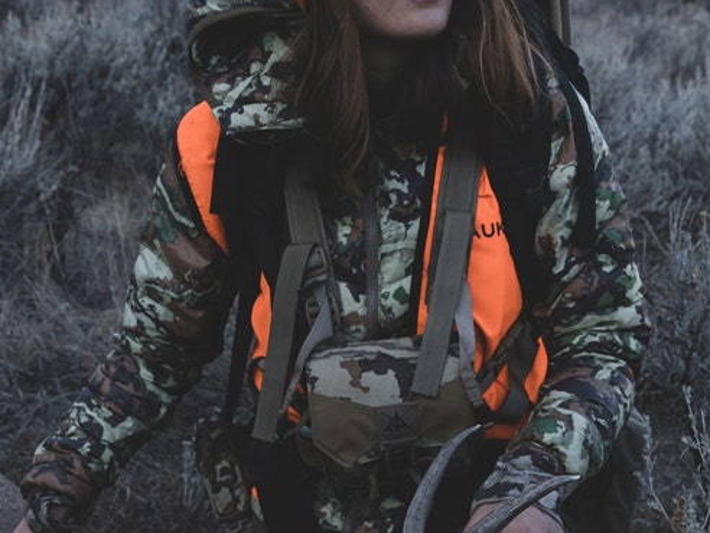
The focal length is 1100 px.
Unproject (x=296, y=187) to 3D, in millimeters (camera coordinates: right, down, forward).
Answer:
(-125, -169, 2318)

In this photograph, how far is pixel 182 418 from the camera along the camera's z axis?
383cm

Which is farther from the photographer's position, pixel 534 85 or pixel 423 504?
pixel 534 85

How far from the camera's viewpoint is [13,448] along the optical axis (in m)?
3.65

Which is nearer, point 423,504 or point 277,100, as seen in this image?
point 423,504

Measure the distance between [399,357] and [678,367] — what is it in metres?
1.84

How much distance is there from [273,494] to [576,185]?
3.05 feet

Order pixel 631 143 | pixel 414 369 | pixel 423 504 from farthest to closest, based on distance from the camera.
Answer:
1. pixel 631 143
2. pixel 414 369
3. pixel 423 504

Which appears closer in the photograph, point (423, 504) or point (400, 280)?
point (423, 504)

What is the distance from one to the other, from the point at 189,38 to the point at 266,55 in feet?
0.57

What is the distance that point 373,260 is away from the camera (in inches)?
91.3

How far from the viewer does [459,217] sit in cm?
224

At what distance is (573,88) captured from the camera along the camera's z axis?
2480mm

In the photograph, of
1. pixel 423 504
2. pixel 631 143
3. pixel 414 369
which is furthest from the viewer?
pixel 631 143

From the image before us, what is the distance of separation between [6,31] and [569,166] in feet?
16.0

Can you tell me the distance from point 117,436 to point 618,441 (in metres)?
1.12

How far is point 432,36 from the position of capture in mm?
2319

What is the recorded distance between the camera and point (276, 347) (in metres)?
2.28

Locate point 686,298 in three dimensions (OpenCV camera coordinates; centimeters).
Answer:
(114, 11, 383)

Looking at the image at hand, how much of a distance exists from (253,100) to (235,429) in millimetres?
798

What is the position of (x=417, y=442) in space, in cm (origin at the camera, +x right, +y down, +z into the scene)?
(12, 35, 221)

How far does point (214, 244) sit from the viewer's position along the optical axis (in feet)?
7.99

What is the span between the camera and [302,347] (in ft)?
7.59
